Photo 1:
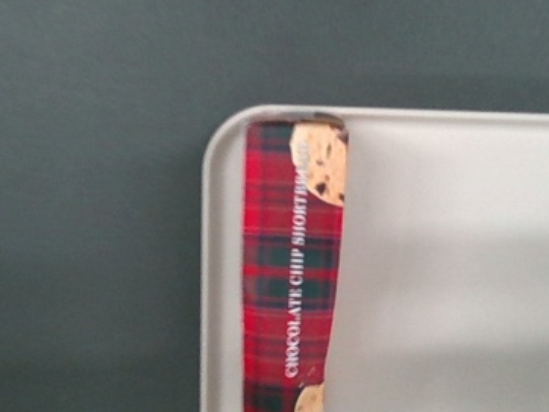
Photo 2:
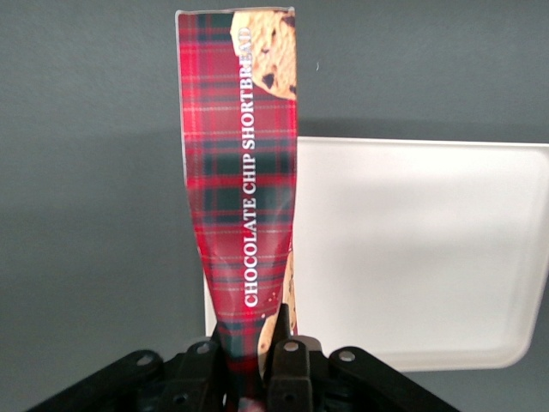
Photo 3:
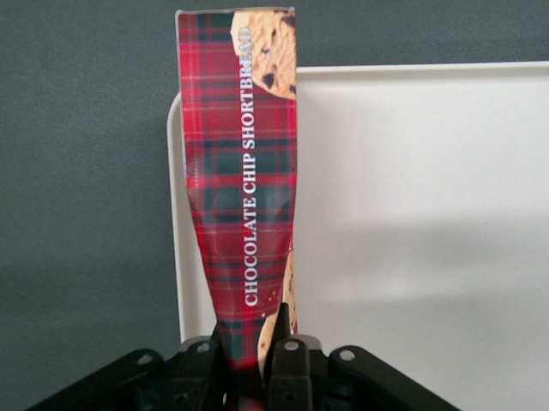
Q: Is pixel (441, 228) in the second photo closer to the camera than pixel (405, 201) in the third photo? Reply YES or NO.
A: NO.
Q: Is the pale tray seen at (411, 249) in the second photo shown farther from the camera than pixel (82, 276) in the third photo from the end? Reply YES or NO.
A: YES.
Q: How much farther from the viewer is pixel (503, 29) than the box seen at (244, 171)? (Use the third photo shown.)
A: About 9.7 centimetres.
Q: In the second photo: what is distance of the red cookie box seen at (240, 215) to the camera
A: About 10.7 centimetres.
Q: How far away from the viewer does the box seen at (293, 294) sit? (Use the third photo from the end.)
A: About 20.4 centimetres.
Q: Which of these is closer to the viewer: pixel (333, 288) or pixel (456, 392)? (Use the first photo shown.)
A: Pixel (333, 288).
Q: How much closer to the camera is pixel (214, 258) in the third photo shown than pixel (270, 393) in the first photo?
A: 9.9 centimetres.
